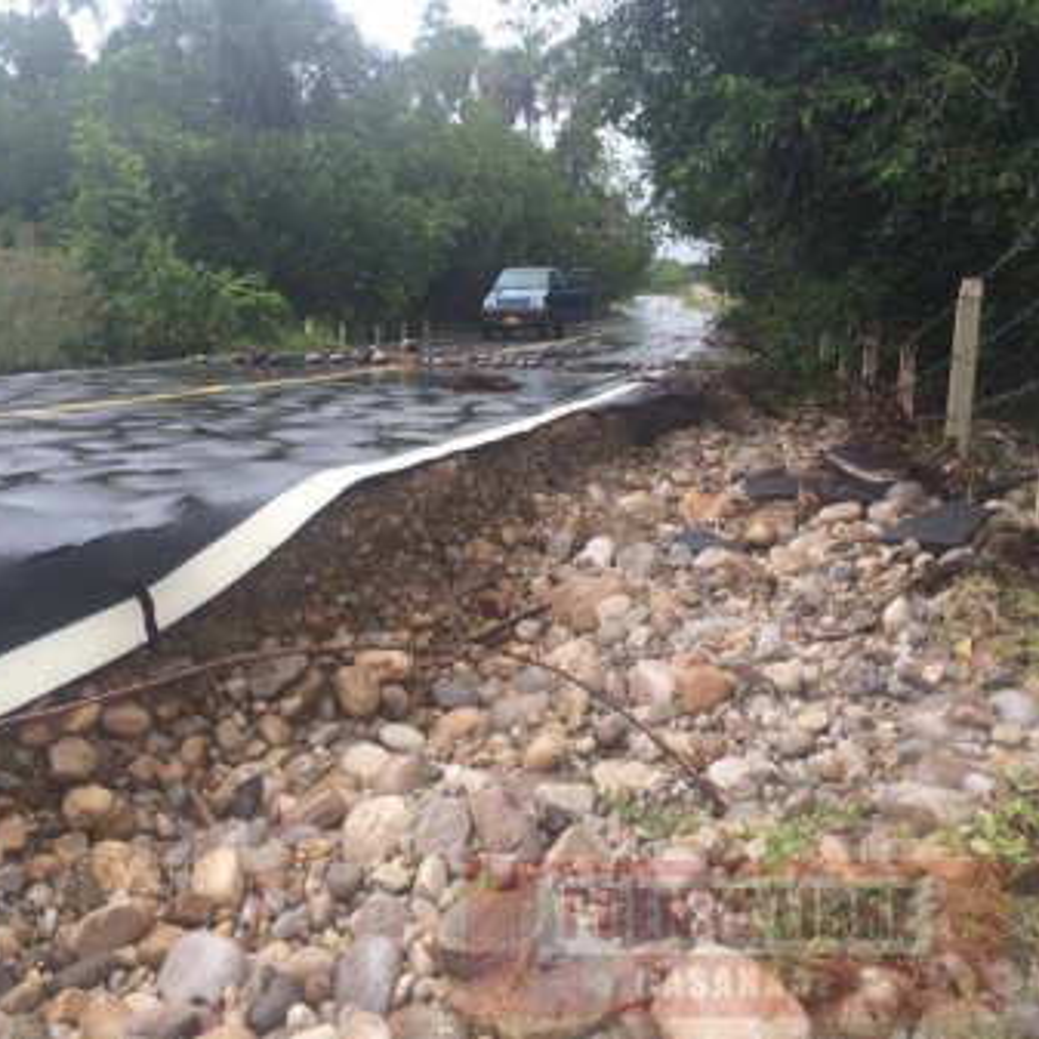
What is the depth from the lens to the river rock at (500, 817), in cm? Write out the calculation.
Edges: (471, 820), (535, 820)
Actual size across the view ≈ 16.9 cm
Size in pixels = 535 − 471 = 64 px
Focal length ≈ 1100 px
Distance from the camera = focal length × actual size / size in pixels = 1100 × 16.9 / 64 = 290.5 cm
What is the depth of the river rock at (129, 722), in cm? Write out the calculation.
Edges: (99, 720), (152, 720)
Actual size across the view ≈ 15.9 cm
Size in pixels = 152 − 99 = 53 px
Distance from the camera = focal length × actual size / size in pixels = 1100 × 15.9 / 53 = 330.0 cm
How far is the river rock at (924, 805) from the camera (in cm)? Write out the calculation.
Edges: (877, 796), (969, 814)
Actual size across the view ≈ 23.1 cm
Size in pixels = √((969 − 877)² + (814 − 796)²) = 94 px
Distance from the camera = focal length × actual size / size in pixels = 1100 × 23.1 / 94 = 270.3 cm
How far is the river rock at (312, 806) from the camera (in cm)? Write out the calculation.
Edges: (283, 819), (349, 804)
Actual size across the view ≈ 19.4 cm
Size in pixels = √((349 − 283)² + (819 − 804)²) = 68 px
Distance from the camera = focal length × actual size / size in pixels = 1100 × 19.4 / 68 = 313.8 cm
